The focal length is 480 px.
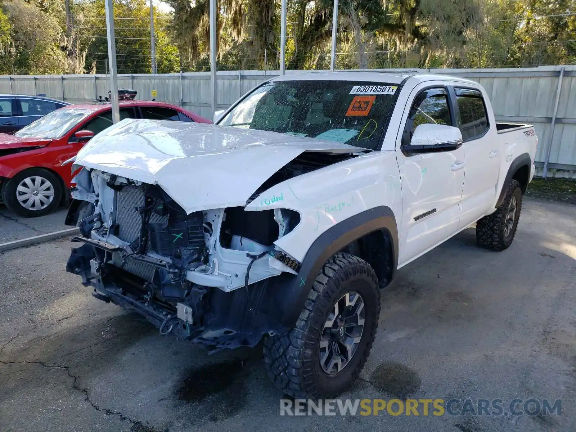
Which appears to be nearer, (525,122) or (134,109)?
(134,109)

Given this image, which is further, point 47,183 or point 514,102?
point 514,102

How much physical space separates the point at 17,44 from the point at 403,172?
36.9 m

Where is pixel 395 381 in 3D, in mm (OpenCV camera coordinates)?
(726, 1114, 3217)

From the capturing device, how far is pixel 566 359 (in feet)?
11.6

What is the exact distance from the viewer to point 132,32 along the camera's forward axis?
4359 centimetres

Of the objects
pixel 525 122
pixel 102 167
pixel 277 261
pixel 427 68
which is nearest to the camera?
pixel 277 261

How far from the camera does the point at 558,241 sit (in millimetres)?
6383

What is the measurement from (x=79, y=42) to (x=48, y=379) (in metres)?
39.5

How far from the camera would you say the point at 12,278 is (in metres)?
4.75

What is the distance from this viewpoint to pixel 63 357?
3.41 m

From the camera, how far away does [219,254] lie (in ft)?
8.63

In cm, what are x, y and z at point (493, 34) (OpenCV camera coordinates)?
(710, -626, 1645)

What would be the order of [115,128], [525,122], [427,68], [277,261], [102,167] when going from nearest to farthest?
[277,261], [102,167], [115,128], [525,122], [427,68]

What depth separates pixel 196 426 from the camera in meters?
2.73

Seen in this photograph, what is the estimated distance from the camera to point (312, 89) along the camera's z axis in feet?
13.6

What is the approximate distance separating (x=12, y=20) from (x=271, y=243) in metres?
37.0

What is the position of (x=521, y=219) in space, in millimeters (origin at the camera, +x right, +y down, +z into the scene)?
(3667, 48, 7473)

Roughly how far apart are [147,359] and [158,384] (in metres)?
0.32

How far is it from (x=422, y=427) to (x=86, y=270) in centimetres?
250

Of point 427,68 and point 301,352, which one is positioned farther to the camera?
point 427,68

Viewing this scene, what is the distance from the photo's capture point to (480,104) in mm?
4969

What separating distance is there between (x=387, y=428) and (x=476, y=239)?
4.16 meters
